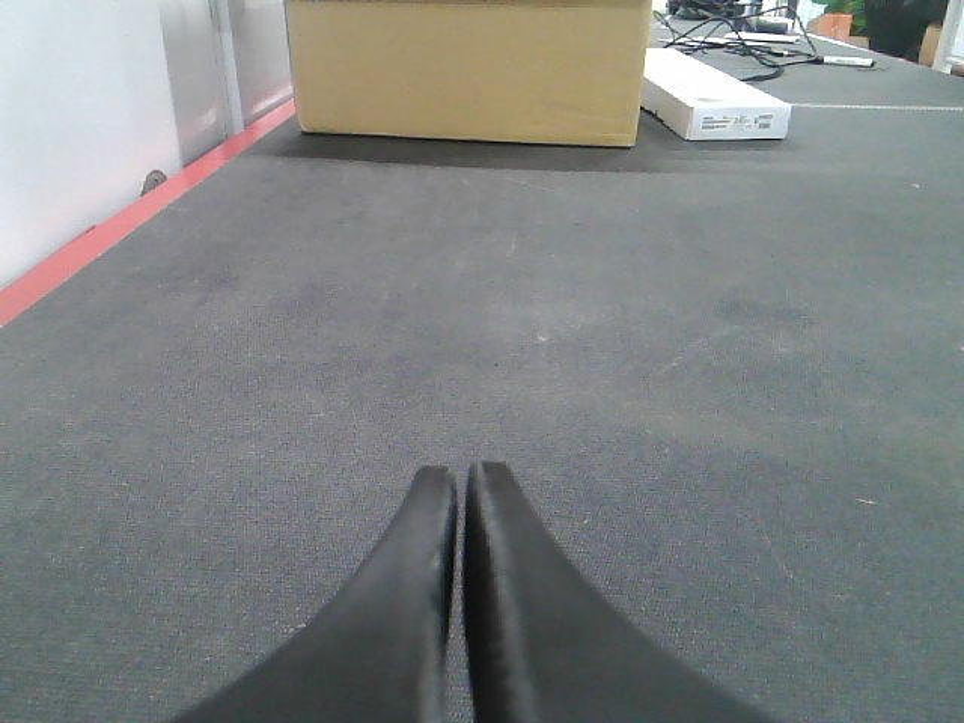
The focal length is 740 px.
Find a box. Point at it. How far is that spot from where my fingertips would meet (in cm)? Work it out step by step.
Where the fingertips would meet: at (466, 512), depth ≈ 12.0 cm
Box: at (533, 71), depth ≈ 95.4 cm
Ahead = object depth − fingertip depth = 95.4 − 12.0 = 83.4 cm
Right of the fingertips ≈ 8.8 cm
Down from the fingertips ≈ -35.5 cm
Distance = √(ahead² + right² + down²) = √(83.4² + 8.8² + (-35.5)²) = 91.1 cm
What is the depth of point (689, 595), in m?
0.311
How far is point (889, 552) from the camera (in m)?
0.334
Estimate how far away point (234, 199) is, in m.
0.780
